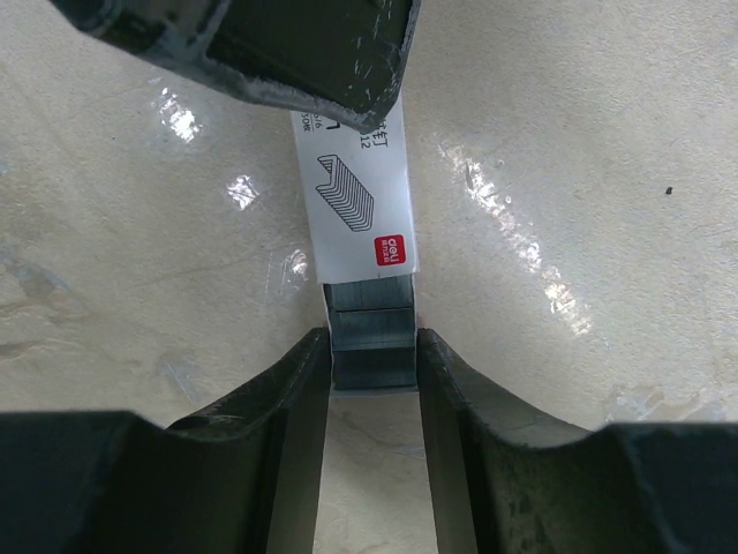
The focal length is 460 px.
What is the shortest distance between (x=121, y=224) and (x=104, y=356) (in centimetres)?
4.7

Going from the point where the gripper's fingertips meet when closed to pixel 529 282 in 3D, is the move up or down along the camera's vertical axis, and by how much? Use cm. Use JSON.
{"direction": "up", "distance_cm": 1.9}

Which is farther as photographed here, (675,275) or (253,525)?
(675,275)

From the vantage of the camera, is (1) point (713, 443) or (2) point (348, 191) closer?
(1) point (713, 443)

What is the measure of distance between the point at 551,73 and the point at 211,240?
118 millimetres

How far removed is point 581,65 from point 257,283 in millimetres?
121

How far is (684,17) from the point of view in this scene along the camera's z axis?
132 millimetres

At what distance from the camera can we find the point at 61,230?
14.7 cm

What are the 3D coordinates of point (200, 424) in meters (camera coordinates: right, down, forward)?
(-0.028, 0.022, 0.072)

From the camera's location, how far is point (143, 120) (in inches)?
5.48

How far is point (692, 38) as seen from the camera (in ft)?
0.436

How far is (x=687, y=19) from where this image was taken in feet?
0.432

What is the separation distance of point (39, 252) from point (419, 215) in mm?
126

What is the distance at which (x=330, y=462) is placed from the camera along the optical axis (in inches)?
6.48

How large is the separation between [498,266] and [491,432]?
3.62 inches

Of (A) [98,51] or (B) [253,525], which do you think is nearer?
(B) [253,525]

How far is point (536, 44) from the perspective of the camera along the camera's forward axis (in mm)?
134

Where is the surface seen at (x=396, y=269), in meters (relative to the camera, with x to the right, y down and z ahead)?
(0.005, -0.004, 0.132)

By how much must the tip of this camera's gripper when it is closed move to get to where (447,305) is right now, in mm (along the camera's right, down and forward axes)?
(25, -11, 2)

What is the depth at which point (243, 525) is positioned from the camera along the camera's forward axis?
0.063m

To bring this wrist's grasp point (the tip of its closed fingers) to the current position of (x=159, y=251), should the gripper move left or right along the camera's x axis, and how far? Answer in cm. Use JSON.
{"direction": "left", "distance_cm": 7.0}

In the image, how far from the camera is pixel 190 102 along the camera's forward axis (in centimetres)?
13.8

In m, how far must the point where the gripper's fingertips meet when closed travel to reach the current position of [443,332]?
0.024

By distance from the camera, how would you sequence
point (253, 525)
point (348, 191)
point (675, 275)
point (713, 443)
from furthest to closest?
point (675, 275) > point (348, 191) > point (253, 525) > point (713, 443)

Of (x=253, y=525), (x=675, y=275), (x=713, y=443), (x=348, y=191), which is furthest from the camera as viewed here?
(x=675, y=275)

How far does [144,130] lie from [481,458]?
137 mm

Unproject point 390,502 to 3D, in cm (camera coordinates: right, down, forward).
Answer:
(0.5, 8.1, 16.8)
